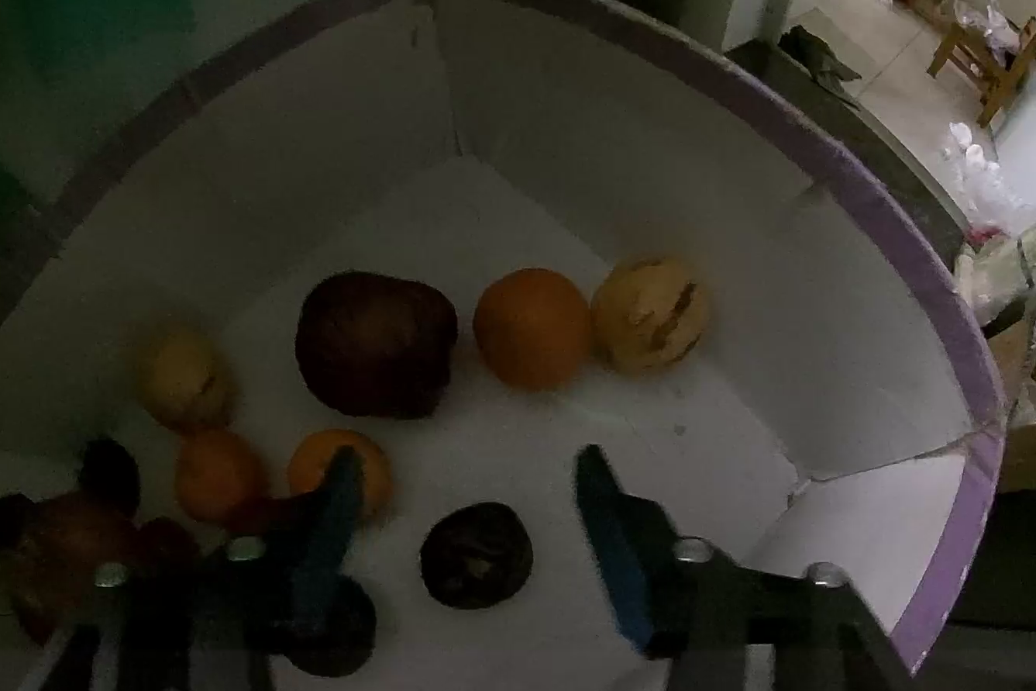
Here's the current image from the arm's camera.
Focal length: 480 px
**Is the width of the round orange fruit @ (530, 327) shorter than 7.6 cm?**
yes

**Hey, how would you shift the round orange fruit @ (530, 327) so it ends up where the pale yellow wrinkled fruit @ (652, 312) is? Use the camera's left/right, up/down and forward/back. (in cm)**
4.3 cm right, then 0.5 cm up, then 0.2 cm forward

